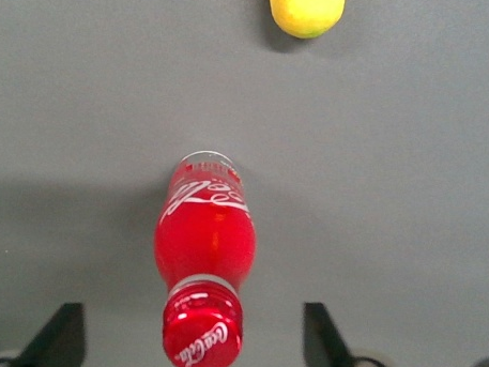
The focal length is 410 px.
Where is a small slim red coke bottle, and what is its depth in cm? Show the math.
Location: (203, 231)
Opposite edges: (156, 263), (251, 263)
Apparent span = 251 - 156 = 95 px
Actual span ≈ 4.3 cm
Distance from the camera = focal length * actual span / apparent span = 410 * 4.3 / 95 = 18.6 cm
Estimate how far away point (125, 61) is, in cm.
28.7
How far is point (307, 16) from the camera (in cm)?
24.3
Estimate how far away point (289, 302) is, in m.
0.340
